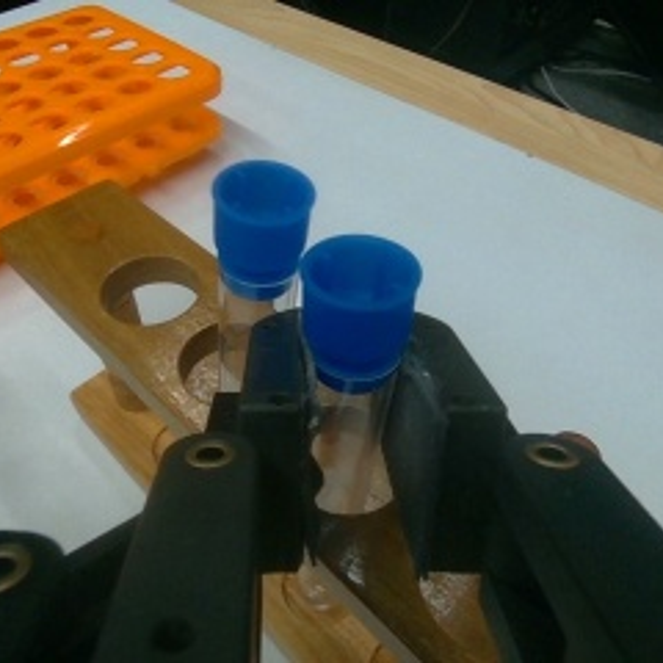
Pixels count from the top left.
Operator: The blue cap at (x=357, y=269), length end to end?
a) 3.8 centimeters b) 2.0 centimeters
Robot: b)
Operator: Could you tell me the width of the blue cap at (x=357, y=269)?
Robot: 1.3 centimeters
